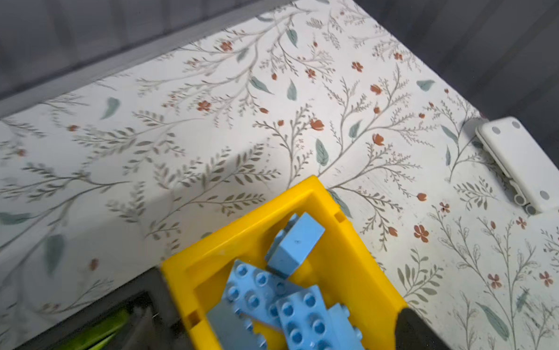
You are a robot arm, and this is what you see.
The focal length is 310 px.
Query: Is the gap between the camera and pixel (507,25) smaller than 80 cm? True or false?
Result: True.
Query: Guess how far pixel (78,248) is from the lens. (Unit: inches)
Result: 9.8 in.
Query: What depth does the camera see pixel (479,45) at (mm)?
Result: 428 mm.
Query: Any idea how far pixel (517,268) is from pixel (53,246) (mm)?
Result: 425 mm.
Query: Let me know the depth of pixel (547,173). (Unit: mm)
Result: 364 mm.
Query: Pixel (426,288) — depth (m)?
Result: 0.303 m.
